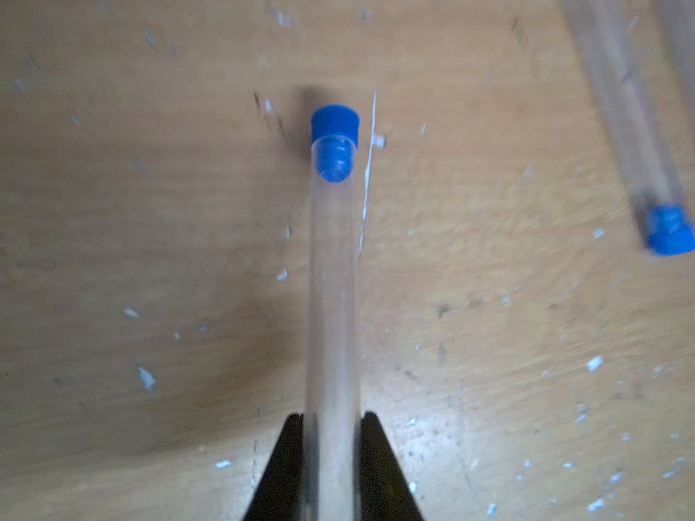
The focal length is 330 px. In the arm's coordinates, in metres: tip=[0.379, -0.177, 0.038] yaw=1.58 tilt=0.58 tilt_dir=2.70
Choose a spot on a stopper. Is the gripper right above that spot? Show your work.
Stopper: at (334, 130)
Where the gripper would land: (306, 395)
Gap right in the image ≈ 0.006 m
Gap up in the image ≈ 0.084 m
Image right, in the arm's axes = (cos(yaw), sin(yaw)) = (cos(1.58), sin(1.58)) = (-0.009, 1.000)
Image up, in the arm's axes = (-sin(yaw), cos(yaw)) = (-1.000, -0.009)
Move = gap right × image right + gap up × image up = 0.006 × (-0.009, 1.000) + 0.084 × (-1.000, -0.009) = (-0.084, 0.005) m
Target = tip + move = (0.379, -0.177) + (-0.084, 0.005) = (0.295, -0.172) m
Distance to move = √((-0.084)² + 0.005²) = 0.084 m
Lined up (within 0.02 m)? 0.084 ≥ 0.02, so no
